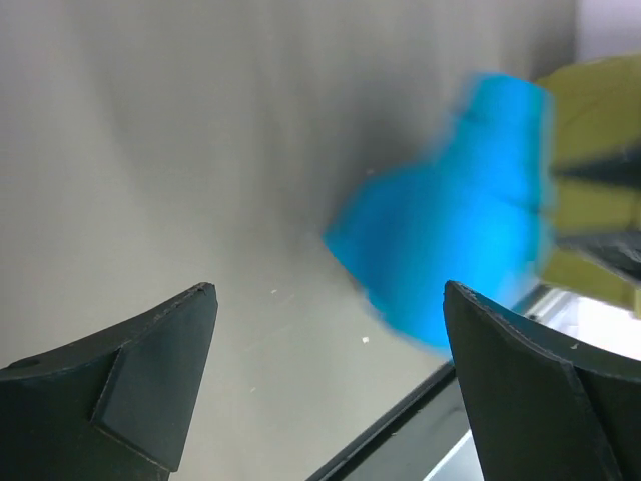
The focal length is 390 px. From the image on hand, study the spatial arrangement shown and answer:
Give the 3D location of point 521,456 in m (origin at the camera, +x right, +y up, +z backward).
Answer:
(0.045, -0.049, -0.088)

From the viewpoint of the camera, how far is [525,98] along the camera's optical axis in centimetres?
27.9

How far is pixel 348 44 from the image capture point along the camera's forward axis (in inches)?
13.94

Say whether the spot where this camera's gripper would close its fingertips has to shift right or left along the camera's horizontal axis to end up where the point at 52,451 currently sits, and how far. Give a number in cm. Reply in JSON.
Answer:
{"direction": "left", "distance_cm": 4.7}

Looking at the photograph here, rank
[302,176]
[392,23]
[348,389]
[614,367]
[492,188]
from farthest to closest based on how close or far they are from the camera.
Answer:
[348,389], [392,23], [302,176], [492,188], [614,367]

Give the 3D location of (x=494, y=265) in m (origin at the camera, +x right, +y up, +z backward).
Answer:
(0.118, -0.017, -0.272)

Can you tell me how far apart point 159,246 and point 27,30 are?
0.478ft

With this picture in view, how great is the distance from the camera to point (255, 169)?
1.047ft

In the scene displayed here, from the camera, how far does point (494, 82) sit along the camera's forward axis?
11.06 inches

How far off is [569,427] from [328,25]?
0.350 meters

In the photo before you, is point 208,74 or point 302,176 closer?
point 208,74

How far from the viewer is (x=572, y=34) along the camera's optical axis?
0.618 metres

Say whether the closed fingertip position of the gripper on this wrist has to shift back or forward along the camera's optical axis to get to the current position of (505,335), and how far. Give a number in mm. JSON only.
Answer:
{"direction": "back", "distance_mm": 53}

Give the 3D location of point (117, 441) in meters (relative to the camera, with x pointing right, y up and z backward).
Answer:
(-0.044, -0.042, -0.082)

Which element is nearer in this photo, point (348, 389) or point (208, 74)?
point (208, 74)

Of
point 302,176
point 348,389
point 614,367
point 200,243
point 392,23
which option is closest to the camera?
point 614,367

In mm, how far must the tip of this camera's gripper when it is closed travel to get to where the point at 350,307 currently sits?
271

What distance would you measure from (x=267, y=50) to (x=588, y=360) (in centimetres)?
30.6

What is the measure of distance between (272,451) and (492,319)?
0.350 m

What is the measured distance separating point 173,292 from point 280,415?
17.3 cm

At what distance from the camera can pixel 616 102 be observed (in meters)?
0.480

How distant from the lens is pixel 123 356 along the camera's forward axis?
8.4 cm

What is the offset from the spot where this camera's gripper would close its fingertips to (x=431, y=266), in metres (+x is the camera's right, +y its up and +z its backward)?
(0.073, 0.002, -0.123)

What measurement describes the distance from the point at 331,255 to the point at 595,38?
639 millimetres

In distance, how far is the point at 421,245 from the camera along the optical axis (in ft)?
0.907

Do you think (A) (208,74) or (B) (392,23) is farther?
(B) (392,23)

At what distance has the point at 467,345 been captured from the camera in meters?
0.122
